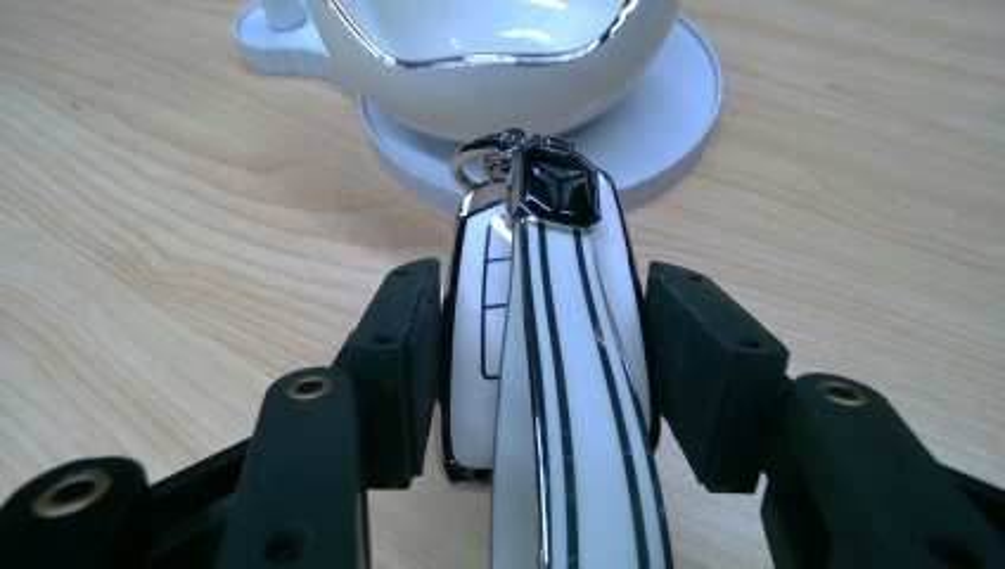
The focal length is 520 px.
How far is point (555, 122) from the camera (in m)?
0.178
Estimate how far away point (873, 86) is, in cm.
24.5
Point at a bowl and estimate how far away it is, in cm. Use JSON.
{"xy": [472, 67], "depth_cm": 15.3}
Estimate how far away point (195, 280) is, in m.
0.205
